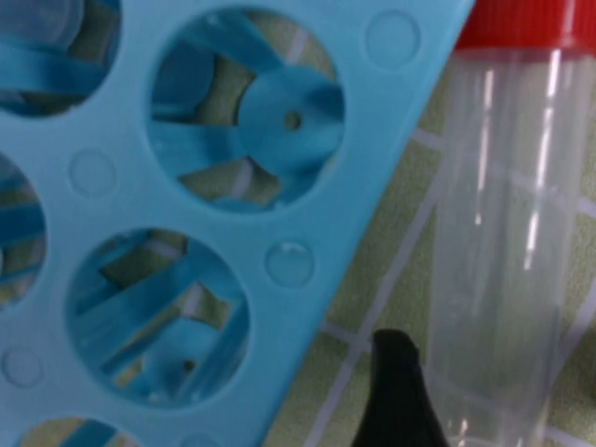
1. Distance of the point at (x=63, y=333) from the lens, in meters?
Close to 0.083 m.
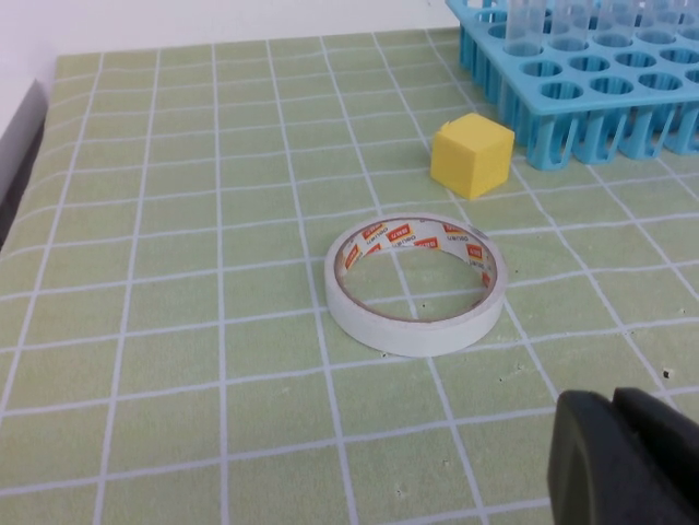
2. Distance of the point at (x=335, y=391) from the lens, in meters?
Close to 0.300 m.
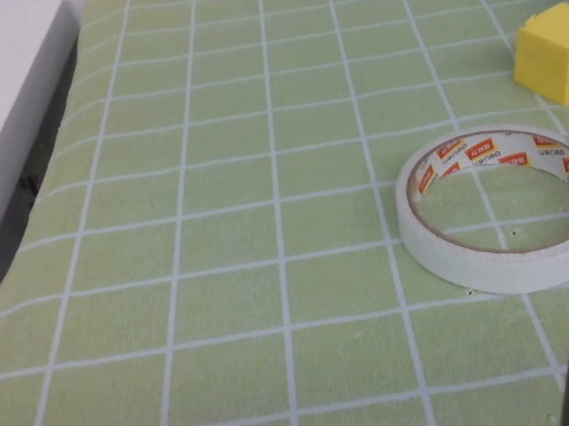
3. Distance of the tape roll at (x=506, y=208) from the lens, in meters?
Close to 0.345 m.
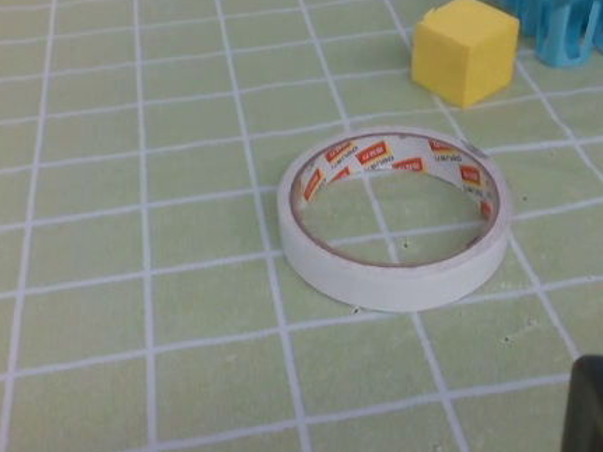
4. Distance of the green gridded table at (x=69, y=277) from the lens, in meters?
Close to 0.337 m.
